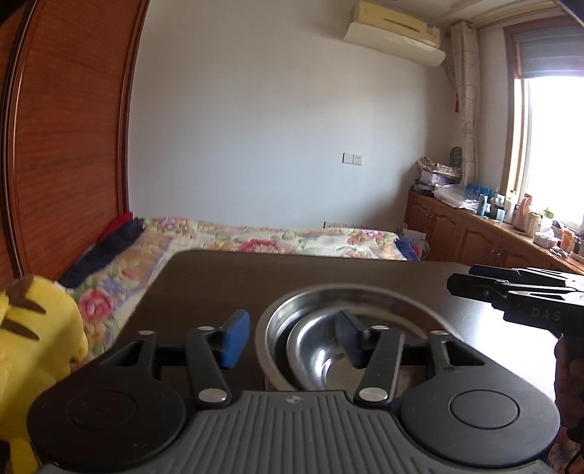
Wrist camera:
| big bowl (x, y) | column 310, row 295 |
| further back: the surface at column 203, row 181 or the dark table at column 255, row 269 | The surface at column 203, row 181 |
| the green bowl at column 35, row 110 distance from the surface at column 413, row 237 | No green bowl visible |
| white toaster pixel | Not visible |
| bed (x, y) | column 277, row 237 |
